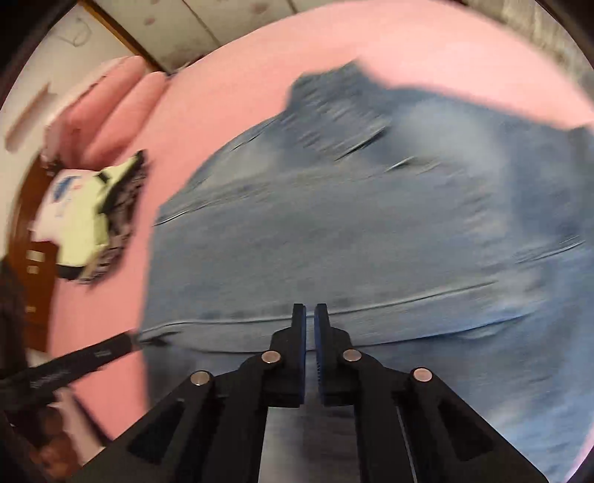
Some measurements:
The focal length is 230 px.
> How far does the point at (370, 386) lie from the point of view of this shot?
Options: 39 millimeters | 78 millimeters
78 millimeters
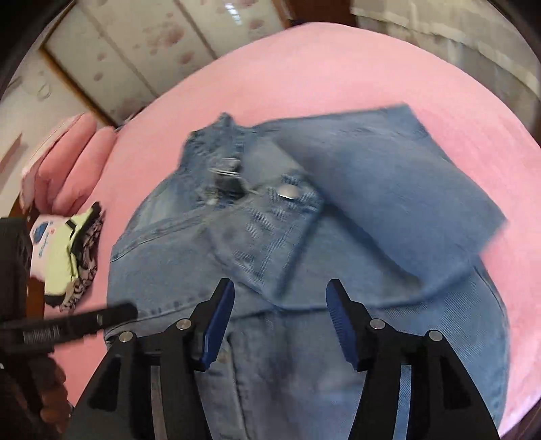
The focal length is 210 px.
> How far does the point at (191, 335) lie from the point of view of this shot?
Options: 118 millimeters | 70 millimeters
70 millimeters
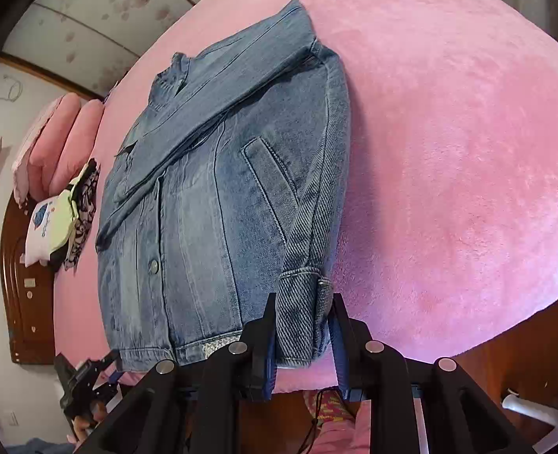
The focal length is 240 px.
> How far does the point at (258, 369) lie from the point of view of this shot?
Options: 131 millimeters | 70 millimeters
70 millimeters
